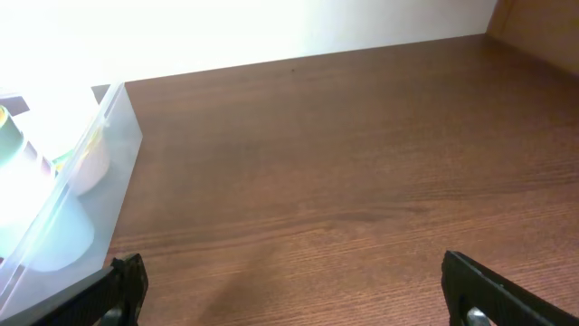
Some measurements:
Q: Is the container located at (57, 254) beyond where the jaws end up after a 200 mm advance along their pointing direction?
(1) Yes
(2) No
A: 2
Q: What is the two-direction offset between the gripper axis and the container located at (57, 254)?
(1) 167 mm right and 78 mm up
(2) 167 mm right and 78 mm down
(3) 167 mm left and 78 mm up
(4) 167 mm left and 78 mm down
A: 4
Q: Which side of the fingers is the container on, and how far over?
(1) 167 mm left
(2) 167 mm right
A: 1
